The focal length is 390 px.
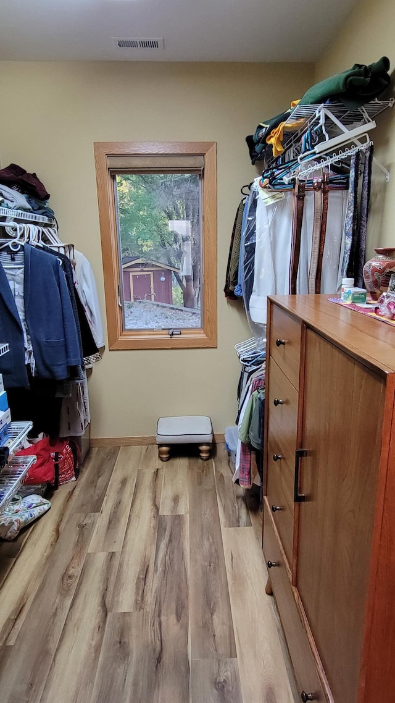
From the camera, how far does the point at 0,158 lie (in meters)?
2.55

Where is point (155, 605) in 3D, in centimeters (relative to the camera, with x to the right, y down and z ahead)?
(-17, 106, 164)

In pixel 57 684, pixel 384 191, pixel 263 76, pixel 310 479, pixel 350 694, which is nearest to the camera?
pixel 350 694

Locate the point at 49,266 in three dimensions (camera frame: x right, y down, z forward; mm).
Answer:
(-792, -455, 2107)

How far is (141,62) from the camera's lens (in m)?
2.43

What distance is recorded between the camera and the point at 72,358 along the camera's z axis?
7.18 feet

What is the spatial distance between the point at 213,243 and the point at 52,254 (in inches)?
41.5

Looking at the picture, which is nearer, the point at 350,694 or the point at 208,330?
the point at 350,694

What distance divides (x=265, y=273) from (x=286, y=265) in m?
0.11

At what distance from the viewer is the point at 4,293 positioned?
1960 millimetres

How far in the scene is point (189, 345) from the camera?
2.84 m

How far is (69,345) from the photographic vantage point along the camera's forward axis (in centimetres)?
218

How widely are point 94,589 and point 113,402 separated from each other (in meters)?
1.38

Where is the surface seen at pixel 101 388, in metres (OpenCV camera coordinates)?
(-0.70, 0.27, 2.89)

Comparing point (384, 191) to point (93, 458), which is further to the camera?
point (93, 458)

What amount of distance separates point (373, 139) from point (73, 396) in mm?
2168

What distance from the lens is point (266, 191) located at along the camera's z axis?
2066 millimetres

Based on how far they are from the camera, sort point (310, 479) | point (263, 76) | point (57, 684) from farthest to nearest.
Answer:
point (263, 76) > point (57, 684) > point (310, 479)

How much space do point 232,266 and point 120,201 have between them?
2.96 ft

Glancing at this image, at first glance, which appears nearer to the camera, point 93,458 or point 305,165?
point 305,165

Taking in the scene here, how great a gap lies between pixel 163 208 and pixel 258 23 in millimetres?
1132

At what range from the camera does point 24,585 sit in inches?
68.0

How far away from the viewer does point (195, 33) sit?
2.12 m
